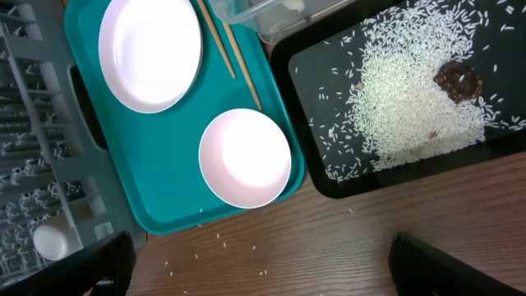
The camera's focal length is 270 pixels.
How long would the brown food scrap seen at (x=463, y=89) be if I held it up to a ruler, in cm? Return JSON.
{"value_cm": 4.5}

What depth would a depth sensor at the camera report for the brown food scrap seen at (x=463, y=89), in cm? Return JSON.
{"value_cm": 26.6}

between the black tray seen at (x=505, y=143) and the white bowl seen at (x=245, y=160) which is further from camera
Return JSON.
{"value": "white bowl"}

